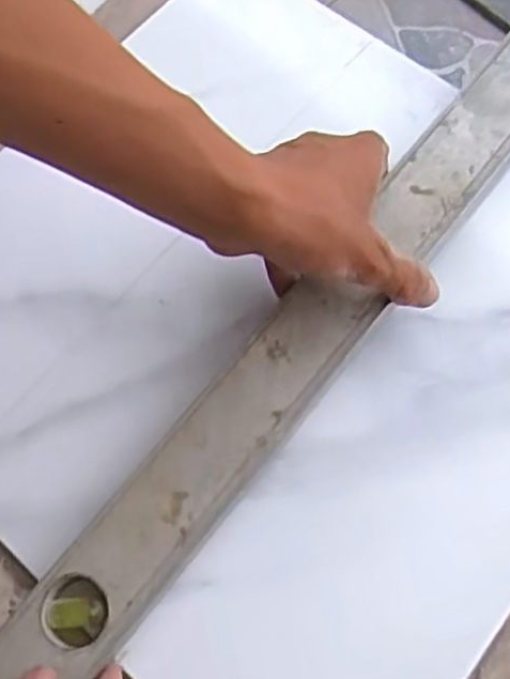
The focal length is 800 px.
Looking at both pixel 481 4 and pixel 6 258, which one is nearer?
pixel 6 258

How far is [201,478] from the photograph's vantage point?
421mm

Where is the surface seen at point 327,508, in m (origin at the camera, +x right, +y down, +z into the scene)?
(0.037, 0.087, 0.443)

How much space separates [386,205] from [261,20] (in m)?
0.171

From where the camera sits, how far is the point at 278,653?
42.8 cm

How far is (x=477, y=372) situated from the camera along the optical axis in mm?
469

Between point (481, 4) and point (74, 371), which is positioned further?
point (481, 4)

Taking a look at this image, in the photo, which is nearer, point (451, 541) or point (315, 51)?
point (451, 541)

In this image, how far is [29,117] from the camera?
0.286m

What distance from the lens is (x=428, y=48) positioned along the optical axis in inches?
25.45

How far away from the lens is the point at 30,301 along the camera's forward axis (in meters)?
0.474

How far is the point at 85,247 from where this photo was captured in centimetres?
48.0

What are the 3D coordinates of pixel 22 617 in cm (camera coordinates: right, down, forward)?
(-11.4, 13.5, 40.5)

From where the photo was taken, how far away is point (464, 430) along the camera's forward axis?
459mm

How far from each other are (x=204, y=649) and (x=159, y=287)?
19.4 centimetres

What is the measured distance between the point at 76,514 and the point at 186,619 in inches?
3.08

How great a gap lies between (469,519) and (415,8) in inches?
16.80

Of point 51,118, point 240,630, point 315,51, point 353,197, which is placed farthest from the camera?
point 315,51

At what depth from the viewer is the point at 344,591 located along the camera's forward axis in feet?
1.424

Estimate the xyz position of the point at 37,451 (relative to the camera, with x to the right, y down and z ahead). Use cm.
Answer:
(-12.1, 6.2, 44.8)

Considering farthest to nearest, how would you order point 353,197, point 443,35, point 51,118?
point 443,35, point 353,197, point 51,118

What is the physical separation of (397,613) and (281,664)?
63 millimetres

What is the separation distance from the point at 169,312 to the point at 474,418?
0.593 ft
